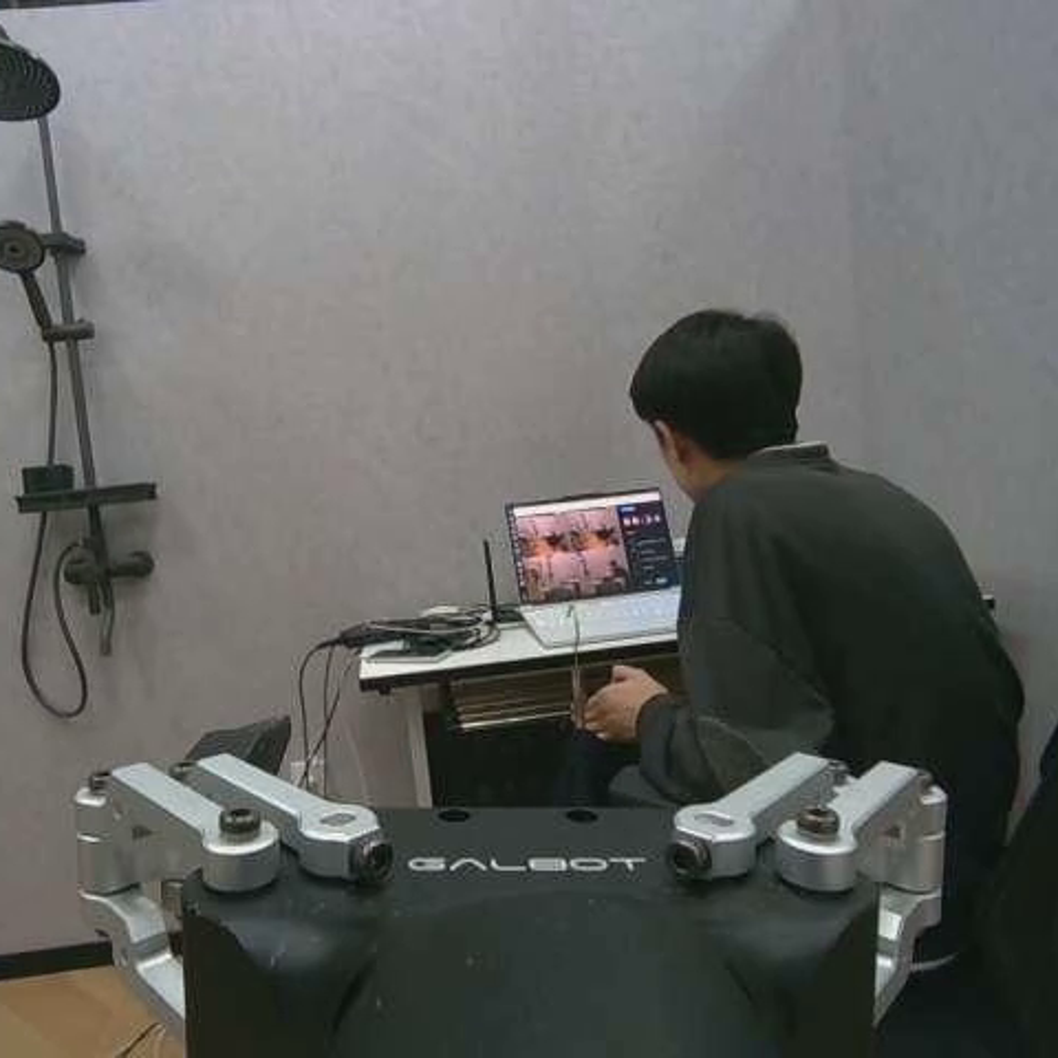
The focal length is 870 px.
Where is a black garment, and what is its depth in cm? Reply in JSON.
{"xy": [840, 638], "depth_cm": 91.5}
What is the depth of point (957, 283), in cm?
172.0
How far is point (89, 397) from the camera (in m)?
1.972
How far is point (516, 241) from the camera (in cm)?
201.7
